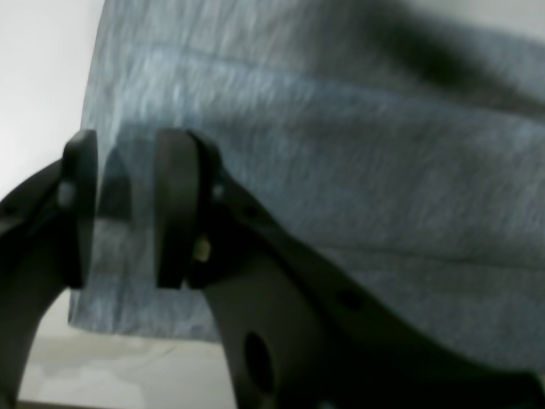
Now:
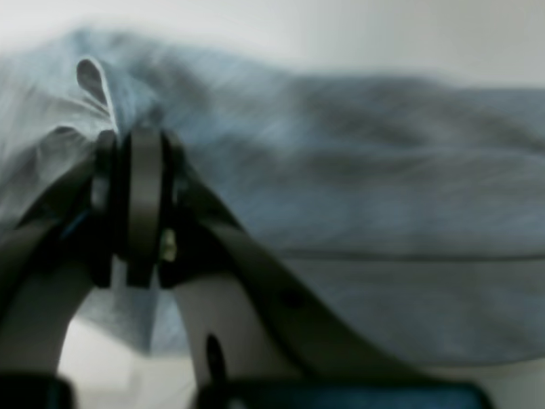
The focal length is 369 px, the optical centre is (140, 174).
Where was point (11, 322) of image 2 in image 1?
on the gripper
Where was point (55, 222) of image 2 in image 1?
on the gripper
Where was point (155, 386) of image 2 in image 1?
[115, 365]
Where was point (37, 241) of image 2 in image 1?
on the gripper
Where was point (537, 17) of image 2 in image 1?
out of view
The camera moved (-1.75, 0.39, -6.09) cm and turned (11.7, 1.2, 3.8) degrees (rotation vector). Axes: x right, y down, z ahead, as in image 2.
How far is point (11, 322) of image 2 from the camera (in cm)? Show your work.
Match in image 1: it moves with the camera, so can't triangulate
Estimated depth ≈ 6.0 cm
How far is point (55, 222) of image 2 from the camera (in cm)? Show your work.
Match in image 1: it moves with the camera, so can't triangulate
Estimated depth ≈ 8.3 cm
